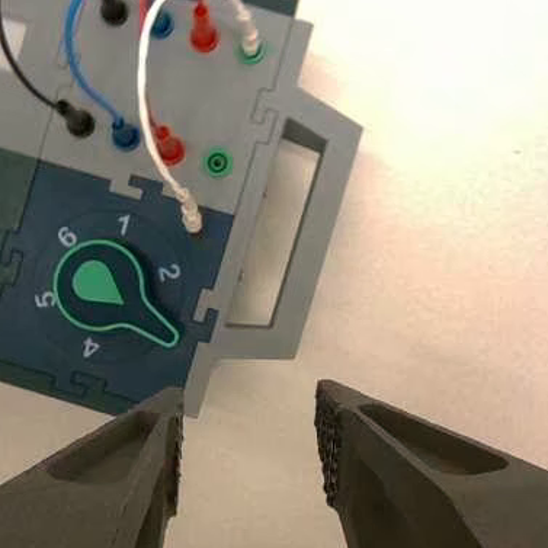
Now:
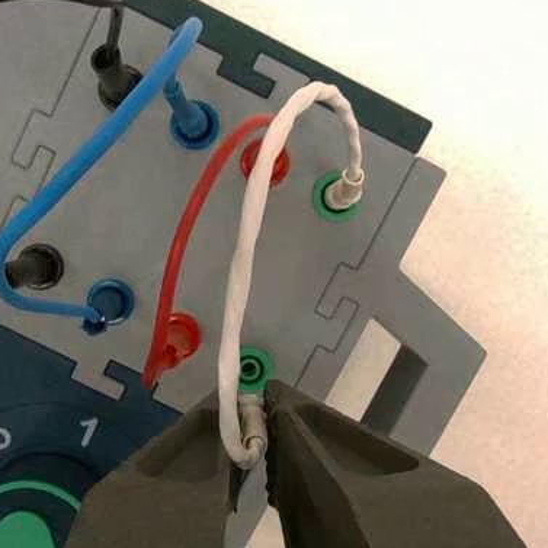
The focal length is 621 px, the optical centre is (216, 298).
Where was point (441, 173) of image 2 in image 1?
[310, 25]
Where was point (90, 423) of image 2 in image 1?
[125, 218]
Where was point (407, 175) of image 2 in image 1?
[289, 30]
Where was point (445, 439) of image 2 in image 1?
[383, 253]
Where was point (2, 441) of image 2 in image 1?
[70, 241]
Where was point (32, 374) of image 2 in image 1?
[84, 193]
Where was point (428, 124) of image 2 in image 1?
out of view
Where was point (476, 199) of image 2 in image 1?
[366, 80]
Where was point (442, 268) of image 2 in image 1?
hidden
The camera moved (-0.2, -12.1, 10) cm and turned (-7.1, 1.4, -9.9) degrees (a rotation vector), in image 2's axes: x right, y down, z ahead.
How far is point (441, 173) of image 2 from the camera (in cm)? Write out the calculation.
Match in image 1: (310, 25)
Lens distortion: small
Corrected for the turn = (310, 25) rotated by (7.1, -1.4, 9.9) degrees = (355, -50)
Parallax in y = -50 - 173 = -223 px
Pixels from centre = -50 - 298 = -348 px
Depth = (focal length × move down - pixels from centre × move ahead) / parallax = (621 × (-12.1) - (-348) × 10) / (-223) = (-7514.1 - (-3480)) / (-223) = -4034.1 / (-223) = 18.1 cm
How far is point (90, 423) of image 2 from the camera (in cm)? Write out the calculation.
Match in image 1: (125, 218)
Lens distortion: small
Corrected for the turn = (125, 218) rotated by (7.1, -1.4, 9.9) degrees = (129, 122)
Parallax in y = 122 - 423 = -301 px
Pixels from centre = 122 - 298 = -176 px
Depth = (focal length × move down - pixels from centre × move ahead) / parallax = (621 × (-12.1) - (-176) × 10) / (-301) = (-7514.1 - (-1760)) / (-301) = -5754.1 / (-301) = 19.1 cm
